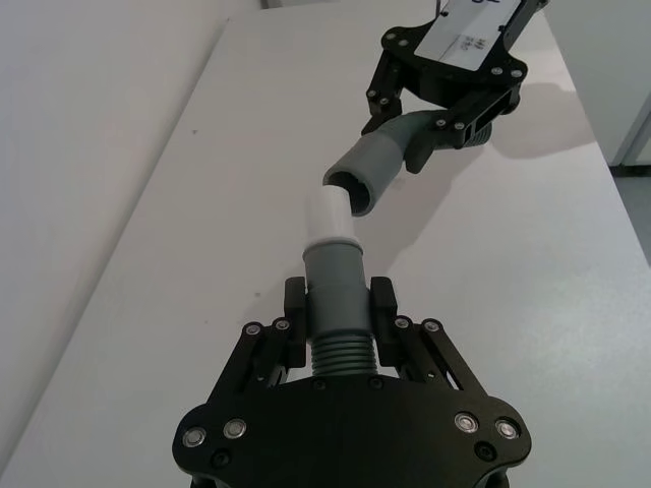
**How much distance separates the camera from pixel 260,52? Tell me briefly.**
Pixel 260,52 sits about 55.9 cm away.

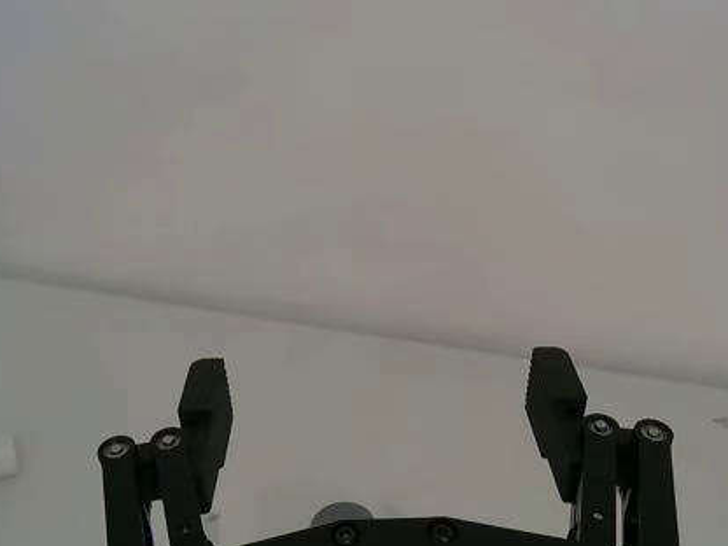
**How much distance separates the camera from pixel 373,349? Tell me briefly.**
Pixel 373,349 sits about 39.9 cm away.

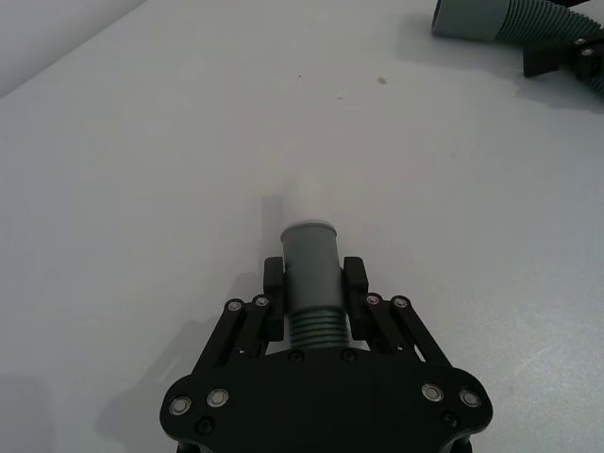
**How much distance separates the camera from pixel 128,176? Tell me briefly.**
Pixel 128,176 sits about 21.0 cm away.

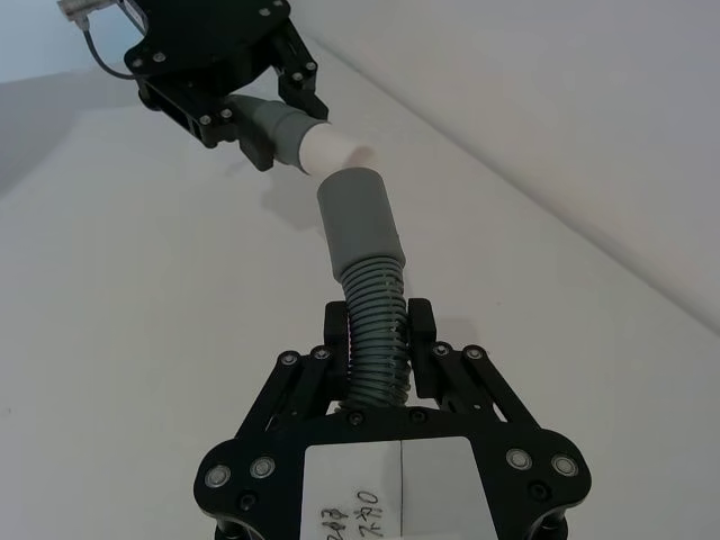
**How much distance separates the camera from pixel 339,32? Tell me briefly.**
Pixel 339,32 sits about 57.2 cm away.

